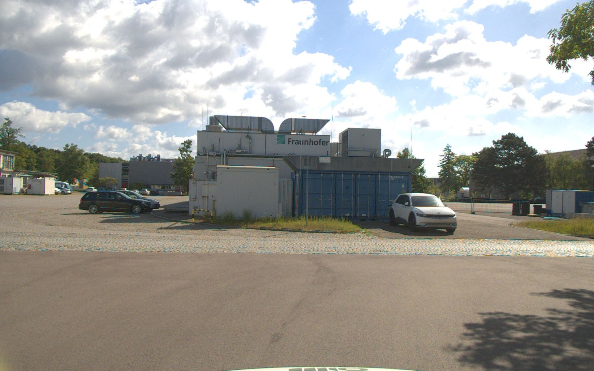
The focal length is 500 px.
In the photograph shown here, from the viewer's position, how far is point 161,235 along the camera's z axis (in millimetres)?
18477

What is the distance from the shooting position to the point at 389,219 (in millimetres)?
26628

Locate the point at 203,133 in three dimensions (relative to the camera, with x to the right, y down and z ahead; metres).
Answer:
(-6.25, -3.01, 31.84)

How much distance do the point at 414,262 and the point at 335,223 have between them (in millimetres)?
10074

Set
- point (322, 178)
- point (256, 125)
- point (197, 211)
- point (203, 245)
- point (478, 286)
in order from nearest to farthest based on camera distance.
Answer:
1. point (478, 286)
2. point (203, 245)
3. point (322, 178)
4. point (197, 211)
5. point (256, 125)

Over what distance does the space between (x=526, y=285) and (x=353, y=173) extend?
17.8 metres

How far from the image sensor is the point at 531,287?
8.56m

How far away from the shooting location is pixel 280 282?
331 inches

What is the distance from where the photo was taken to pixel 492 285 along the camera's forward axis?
28.7 feet

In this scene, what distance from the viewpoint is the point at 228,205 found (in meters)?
25.0

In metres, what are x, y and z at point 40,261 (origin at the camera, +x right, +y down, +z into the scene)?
(-5.49, 1.58, 10.49)

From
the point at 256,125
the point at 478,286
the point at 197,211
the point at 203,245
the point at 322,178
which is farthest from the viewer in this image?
the point at 256,125

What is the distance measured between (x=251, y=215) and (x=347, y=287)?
17.2 m

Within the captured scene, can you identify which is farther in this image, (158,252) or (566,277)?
(158,252)

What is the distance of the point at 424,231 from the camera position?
21.6 m

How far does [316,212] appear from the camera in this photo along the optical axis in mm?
26168

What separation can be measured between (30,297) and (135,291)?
139 centimetres

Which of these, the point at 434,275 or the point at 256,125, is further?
the point at 256,125

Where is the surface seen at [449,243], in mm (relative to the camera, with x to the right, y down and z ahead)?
(5044, 1973, 17080)

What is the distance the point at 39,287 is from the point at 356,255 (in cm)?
741

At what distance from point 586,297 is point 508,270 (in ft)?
9.30

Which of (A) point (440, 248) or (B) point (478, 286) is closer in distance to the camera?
(B) point (478, 286)

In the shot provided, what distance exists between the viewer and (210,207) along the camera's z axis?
2873 centimetres
